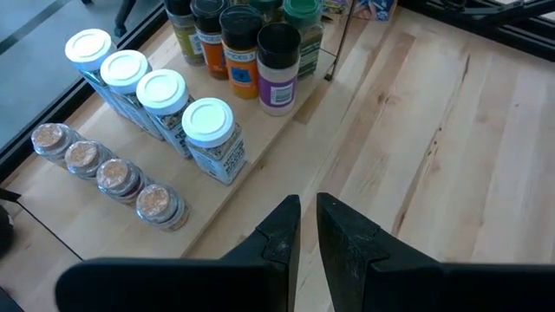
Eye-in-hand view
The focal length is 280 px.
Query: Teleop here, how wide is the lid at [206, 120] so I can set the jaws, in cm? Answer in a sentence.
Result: The breadth of the lid at [206, 120] is about 4.4 centimeters.
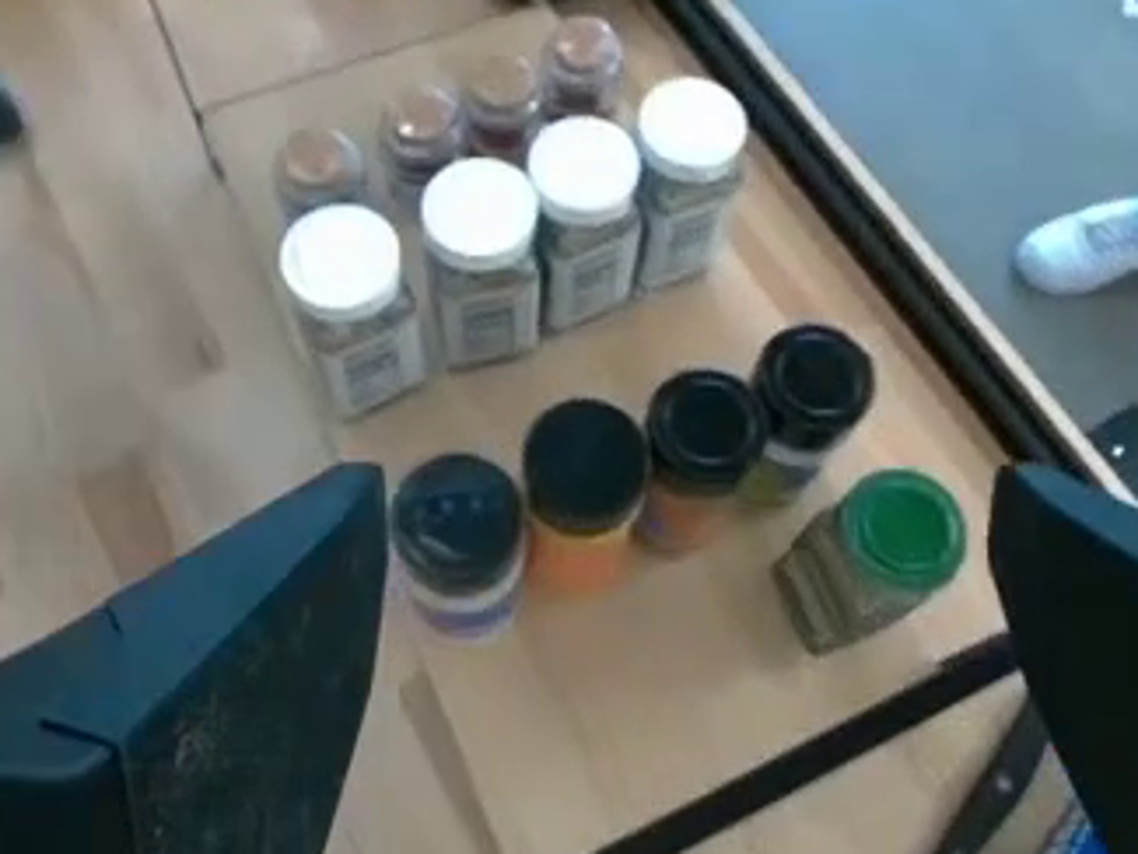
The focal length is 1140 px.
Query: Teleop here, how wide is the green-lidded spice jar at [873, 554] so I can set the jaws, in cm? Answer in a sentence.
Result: The breadth of the green-lidded spice jar at [873, 554] is about 4.3 centimeters.
